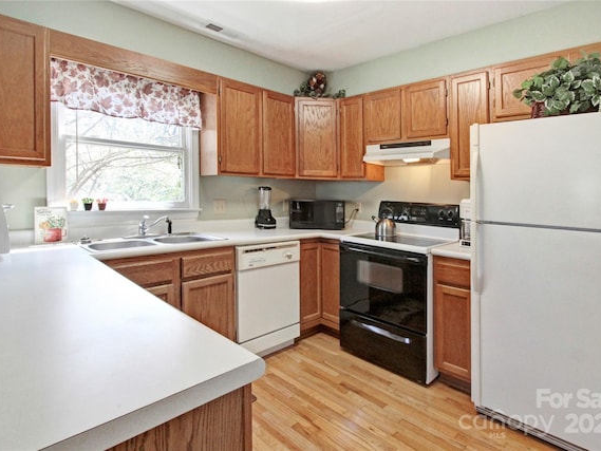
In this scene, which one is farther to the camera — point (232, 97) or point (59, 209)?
point (232, 97)

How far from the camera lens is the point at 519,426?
1.82 m

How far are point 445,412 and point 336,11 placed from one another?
2553 millimetres

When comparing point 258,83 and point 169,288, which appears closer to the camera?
point 169,288

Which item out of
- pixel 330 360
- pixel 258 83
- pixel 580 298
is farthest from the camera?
pixel 258 83

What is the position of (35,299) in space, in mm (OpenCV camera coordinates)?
(-767, 214, 1051)

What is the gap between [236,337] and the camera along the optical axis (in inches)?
98.9

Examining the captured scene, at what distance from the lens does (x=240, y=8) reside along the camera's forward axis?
233cm

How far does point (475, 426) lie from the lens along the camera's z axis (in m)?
1.87

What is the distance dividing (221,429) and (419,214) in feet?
8.33

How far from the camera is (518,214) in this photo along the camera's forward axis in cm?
176

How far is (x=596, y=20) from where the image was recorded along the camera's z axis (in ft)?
6.90

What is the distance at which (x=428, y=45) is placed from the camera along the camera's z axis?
2.81m

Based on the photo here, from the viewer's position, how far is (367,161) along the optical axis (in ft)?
9.74

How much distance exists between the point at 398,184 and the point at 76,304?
8.61 ft

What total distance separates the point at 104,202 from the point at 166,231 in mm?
474

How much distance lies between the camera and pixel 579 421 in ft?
5.32

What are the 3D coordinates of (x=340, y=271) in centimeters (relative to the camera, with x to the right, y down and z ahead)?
(32, 36, 279)

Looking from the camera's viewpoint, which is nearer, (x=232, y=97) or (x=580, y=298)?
(x=580, y=298)

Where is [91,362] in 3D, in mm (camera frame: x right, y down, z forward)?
(-375, 247, 650)

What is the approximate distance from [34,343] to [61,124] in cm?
206

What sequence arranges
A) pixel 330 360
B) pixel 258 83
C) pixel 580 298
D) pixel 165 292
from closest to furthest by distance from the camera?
pixel 580 298 < pixel 165 292 < pixel 330 360 < pixel 258 83

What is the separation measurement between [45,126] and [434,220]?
261cm
